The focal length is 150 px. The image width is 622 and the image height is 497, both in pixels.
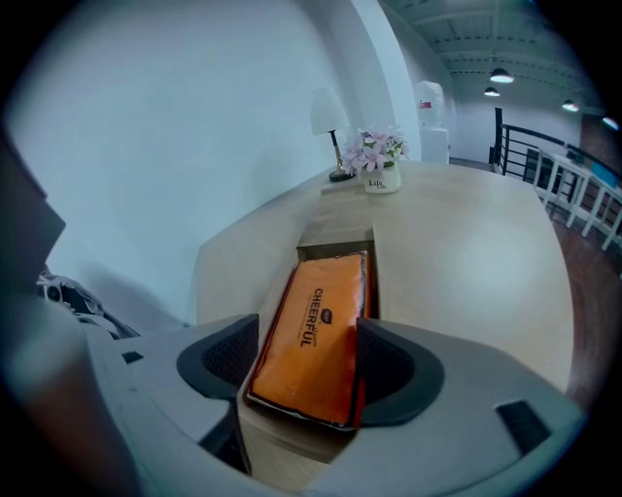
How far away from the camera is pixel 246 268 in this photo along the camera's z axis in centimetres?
34.4

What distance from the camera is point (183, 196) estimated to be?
494 millimetres

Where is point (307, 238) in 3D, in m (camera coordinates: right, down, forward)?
(-0.004, -0.014, 0.220)

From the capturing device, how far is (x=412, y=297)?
6.76 inches

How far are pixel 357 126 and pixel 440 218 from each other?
0.975 metres

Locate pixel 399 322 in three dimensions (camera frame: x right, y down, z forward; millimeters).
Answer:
(113, 95, 155)

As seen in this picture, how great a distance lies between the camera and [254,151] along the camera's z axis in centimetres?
58.9

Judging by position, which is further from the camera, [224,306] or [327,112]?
[327,112]

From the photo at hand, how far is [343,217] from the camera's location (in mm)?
232

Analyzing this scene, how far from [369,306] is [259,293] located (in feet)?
0.715

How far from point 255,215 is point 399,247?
57.4 centimetres

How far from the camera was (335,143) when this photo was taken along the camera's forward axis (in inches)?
20.80

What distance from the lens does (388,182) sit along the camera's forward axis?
367 mm

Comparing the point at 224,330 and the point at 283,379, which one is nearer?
the point at 224,330

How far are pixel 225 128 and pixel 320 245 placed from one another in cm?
69.2

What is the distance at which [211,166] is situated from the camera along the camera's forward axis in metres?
0.515

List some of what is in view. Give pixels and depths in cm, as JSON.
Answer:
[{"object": "tissue pack", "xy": [317, 330], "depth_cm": 10.8}]

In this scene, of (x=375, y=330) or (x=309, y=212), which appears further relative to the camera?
(x=309, y=212)
